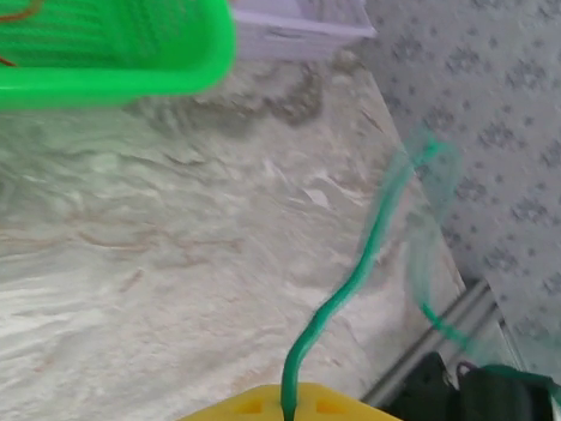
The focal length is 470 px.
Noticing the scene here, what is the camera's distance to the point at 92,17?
0.39m

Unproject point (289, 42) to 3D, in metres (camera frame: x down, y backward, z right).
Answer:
(-0.173, -0.494, 0.009)

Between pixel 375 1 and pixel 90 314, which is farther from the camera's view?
pixel 375 1

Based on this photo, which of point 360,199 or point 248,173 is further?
point 360,199

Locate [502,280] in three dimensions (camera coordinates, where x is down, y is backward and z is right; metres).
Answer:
(0.106, -0.707, 0.337)

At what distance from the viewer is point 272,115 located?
0.51 meters

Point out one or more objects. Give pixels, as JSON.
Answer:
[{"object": "green cable", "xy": [336, 298]}]

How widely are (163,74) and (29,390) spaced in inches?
8.18

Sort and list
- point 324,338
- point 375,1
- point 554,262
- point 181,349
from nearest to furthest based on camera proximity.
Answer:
point 181,349 < point 324,338 < point 554,262 < point 375,1

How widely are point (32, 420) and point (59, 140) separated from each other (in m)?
0.19

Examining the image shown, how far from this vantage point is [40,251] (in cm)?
30.6

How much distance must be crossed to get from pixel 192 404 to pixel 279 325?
0.11 meters

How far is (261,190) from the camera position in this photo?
0.46 meters

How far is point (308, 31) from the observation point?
0.47 meters

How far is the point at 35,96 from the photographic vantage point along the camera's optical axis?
242 mm

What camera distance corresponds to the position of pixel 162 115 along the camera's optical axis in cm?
40.8

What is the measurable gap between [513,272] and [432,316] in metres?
0.19

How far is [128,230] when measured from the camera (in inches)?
13.89
